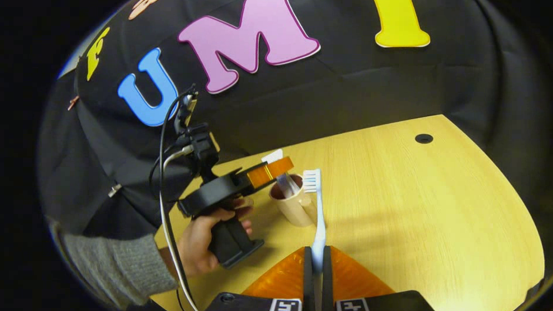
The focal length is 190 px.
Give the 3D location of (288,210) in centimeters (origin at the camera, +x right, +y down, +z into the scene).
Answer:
(2.1, 12.0, 35.1)

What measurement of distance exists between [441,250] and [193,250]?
36.5cm

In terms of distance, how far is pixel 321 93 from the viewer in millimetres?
519

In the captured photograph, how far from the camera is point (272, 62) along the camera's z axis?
1.536ft

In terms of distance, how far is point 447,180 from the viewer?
0.880ft

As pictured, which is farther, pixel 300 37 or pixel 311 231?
pixel 300 37

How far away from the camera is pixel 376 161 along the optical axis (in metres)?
0.431

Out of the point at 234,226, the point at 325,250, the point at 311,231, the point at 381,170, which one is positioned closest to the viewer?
the point at 325,250

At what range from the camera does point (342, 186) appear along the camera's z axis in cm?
41.7

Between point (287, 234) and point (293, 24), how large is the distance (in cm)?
57.7

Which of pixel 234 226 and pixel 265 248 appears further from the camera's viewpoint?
pixel 265 248

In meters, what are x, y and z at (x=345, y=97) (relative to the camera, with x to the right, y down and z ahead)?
(0.199, -0.202, 0.512)

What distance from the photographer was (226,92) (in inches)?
21.87

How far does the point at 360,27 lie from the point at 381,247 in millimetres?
572

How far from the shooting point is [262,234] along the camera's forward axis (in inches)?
15.78

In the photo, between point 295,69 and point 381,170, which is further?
point 295,69

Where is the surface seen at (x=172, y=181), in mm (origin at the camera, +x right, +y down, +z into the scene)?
(-581, 145, 918)

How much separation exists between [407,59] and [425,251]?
53.9 cm

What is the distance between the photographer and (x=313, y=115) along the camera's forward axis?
58.3 cm

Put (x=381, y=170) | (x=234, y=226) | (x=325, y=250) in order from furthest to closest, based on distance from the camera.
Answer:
(x=381, y=170) → (x=234, y=226) → (x=325, y=250)

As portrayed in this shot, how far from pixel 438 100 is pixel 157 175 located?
4.240 feet

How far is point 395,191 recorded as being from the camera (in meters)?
0.325

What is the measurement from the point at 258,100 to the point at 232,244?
1.552ft
